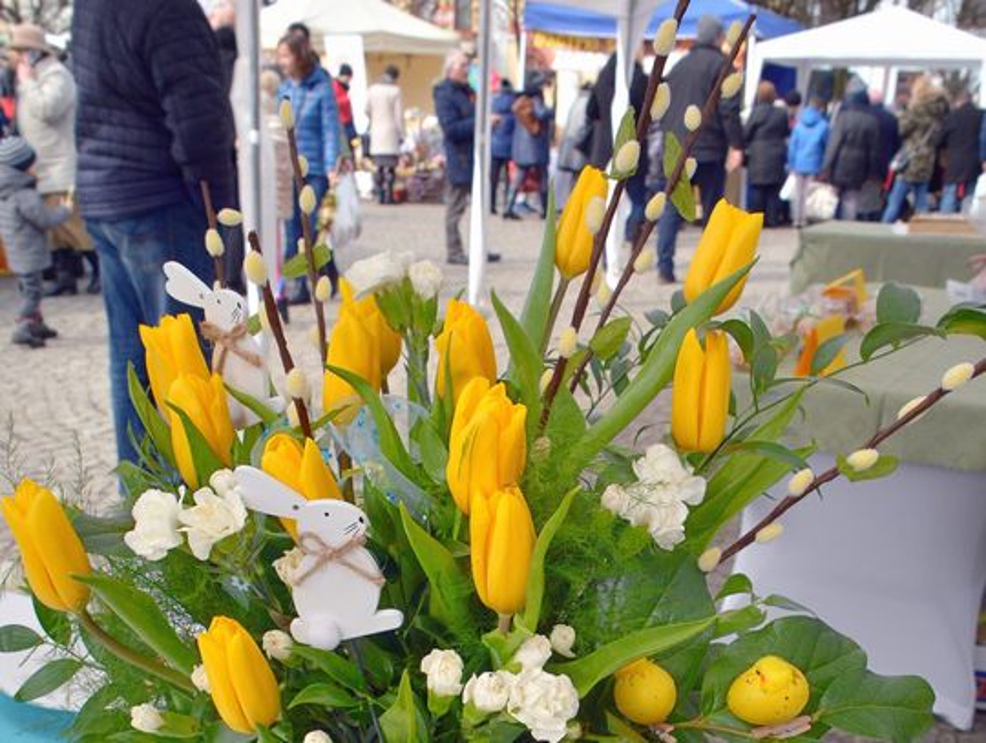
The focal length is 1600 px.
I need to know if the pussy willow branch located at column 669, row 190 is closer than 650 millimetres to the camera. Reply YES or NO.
NO
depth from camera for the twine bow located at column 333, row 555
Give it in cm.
73.2 centimetres
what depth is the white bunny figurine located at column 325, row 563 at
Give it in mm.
733 millimetres
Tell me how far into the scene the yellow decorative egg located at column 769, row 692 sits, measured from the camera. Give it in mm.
744 millimetres
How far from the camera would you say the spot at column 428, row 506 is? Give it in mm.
791 millimetres
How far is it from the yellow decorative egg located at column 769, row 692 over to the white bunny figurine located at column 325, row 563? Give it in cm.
21.4 centimetres
